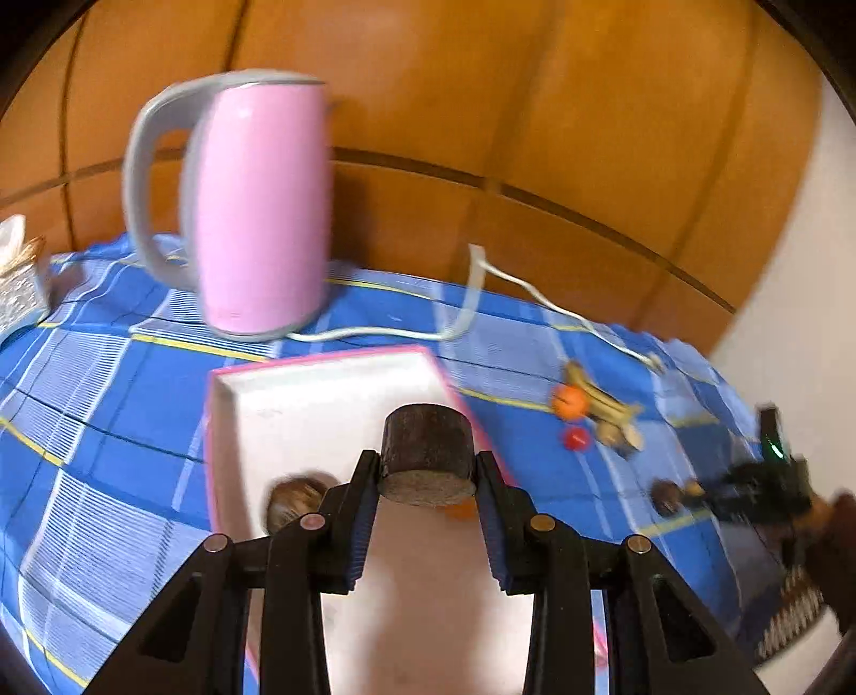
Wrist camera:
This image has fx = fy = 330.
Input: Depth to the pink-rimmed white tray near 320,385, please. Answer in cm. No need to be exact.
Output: Depth: 27 cm.
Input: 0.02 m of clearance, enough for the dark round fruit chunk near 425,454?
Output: No.
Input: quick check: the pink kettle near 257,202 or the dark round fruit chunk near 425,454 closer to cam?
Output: Looks like the dark round fruit chunk.
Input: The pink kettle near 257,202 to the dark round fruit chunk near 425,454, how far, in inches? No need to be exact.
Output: I get 9 in.
